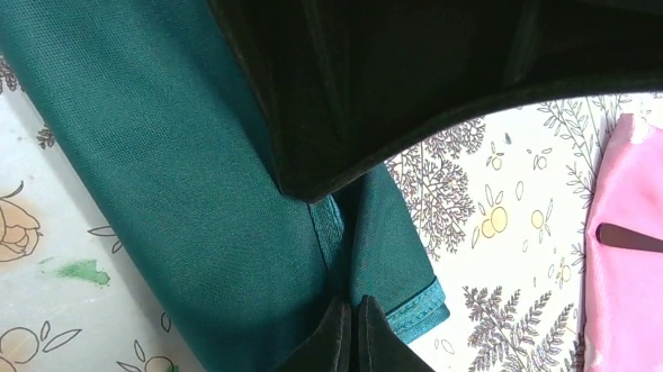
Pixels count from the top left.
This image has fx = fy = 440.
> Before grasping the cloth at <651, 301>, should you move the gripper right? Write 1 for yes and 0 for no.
1
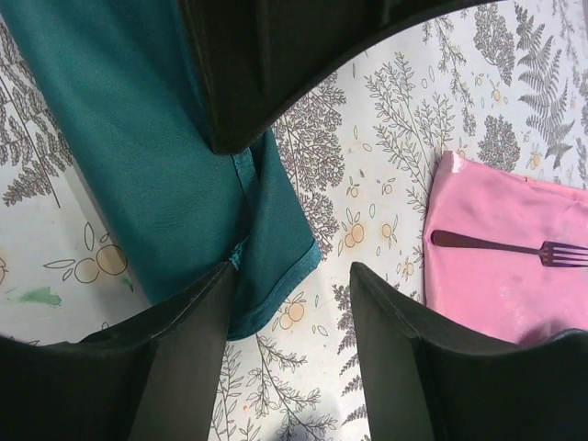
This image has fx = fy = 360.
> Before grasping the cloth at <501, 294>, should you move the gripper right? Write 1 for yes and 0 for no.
1
